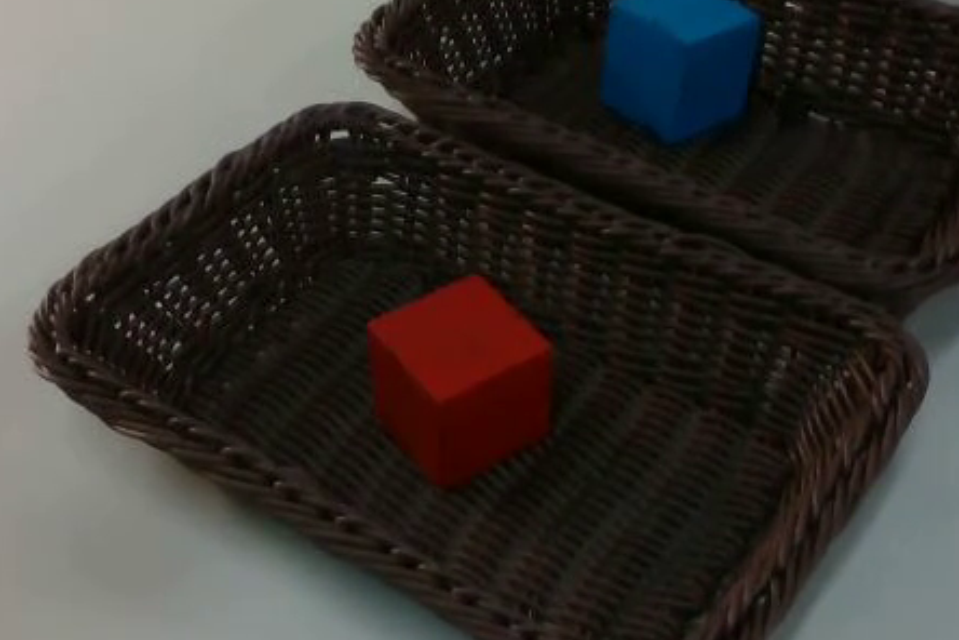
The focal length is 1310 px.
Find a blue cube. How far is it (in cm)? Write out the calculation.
Pixel: (681, 40)
Edges: (606, 49), (751, 73)
Apparent size = √((751 − 606)² + (73 − 49)²) = 147 px
Actual size ≈ 6.8 cm
Distance from the camera = focal length × actual size ÷ apparent size = 1310 × 6.8 ÷ 147 = 60.6 cm
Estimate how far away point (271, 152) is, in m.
0.545
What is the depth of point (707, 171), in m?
0.604
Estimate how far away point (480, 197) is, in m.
0.537
